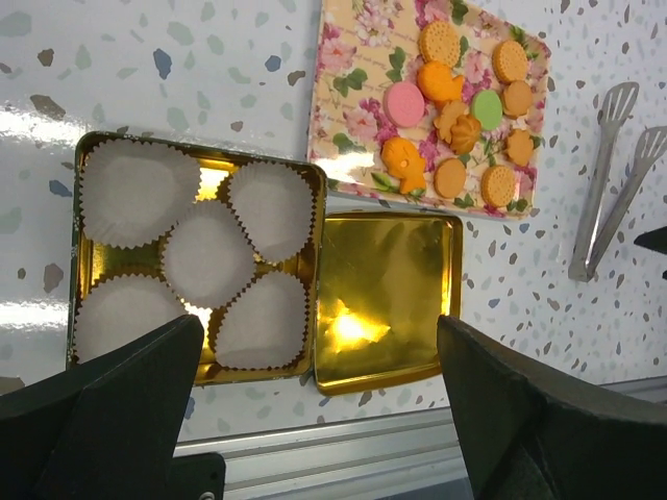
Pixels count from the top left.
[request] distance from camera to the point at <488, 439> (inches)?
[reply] 3.9 inches or so.
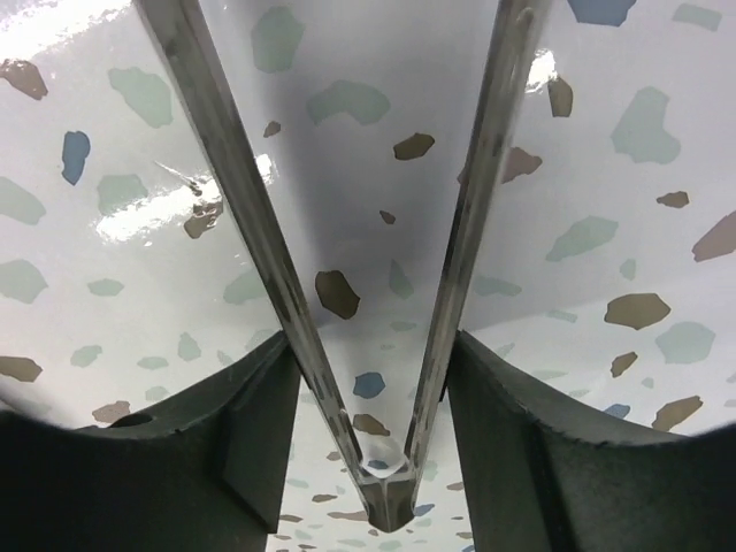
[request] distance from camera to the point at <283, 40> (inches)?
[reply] 3.9 inches or so.
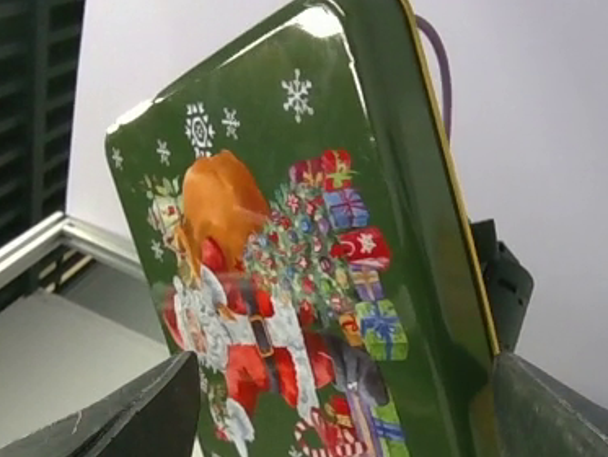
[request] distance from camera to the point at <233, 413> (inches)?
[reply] 9.3 inches or so.
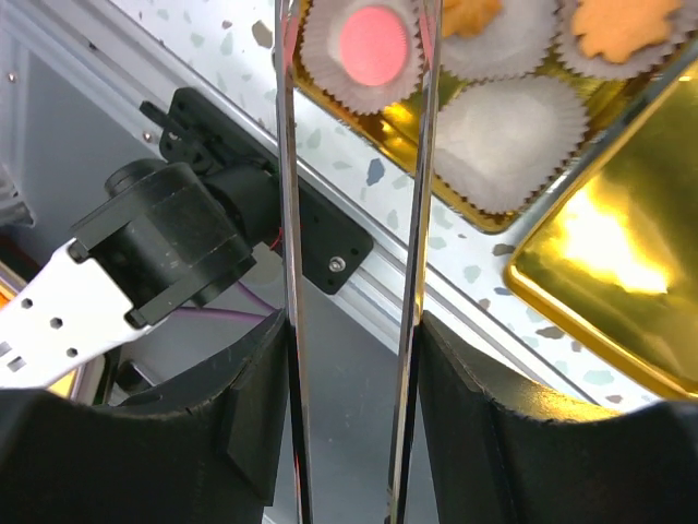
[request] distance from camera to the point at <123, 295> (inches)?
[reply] 8.9 inches or so.
